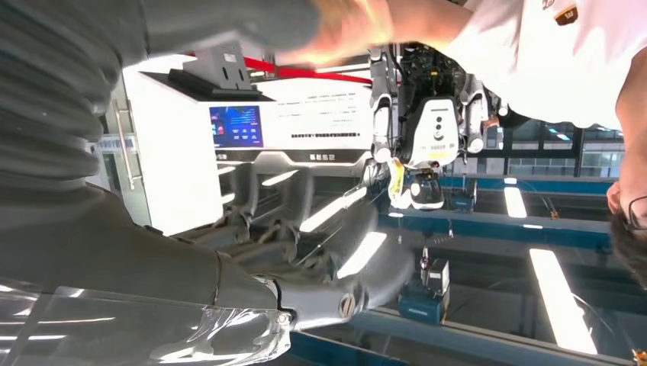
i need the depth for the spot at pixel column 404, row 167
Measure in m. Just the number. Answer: 2.43
